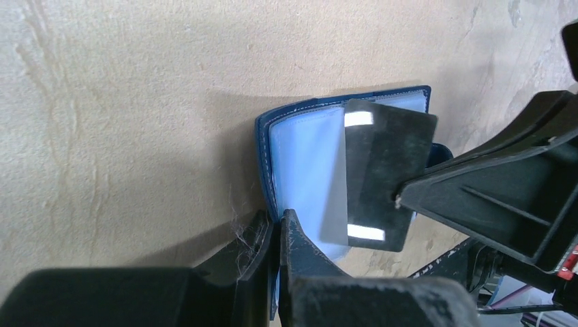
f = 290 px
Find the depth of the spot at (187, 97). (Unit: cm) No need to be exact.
The depth is 12 centimeters.
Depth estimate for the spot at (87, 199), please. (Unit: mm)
Roughly 105 millimeters from the viewpoint.
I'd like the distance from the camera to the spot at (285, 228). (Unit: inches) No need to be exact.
4 inches from the camera.
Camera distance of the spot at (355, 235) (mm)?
It's roughly 178 millimeters from the lens.
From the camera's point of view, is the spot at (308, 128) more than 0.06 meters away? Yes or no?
Yes
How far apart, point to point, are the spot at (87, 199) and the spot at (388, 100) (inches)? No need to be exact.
Looks like 6 inches.
